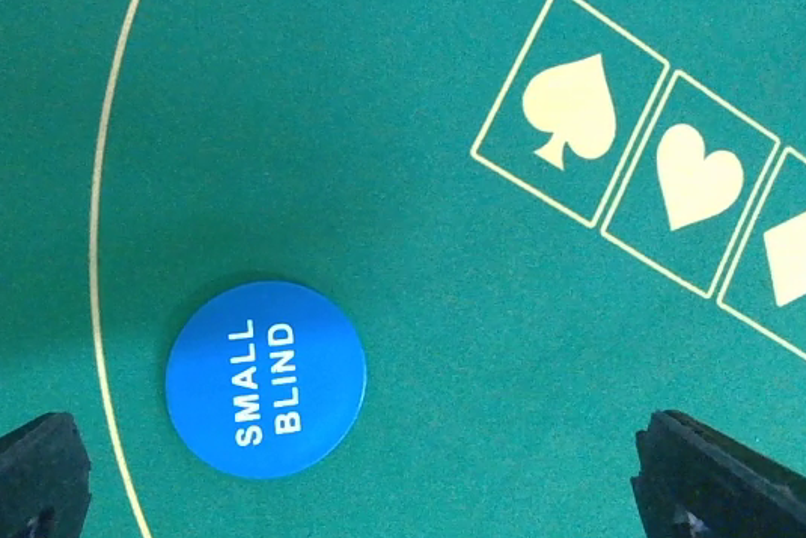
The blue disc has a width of 1.9 in.
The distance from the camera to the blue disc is 5.7 in.
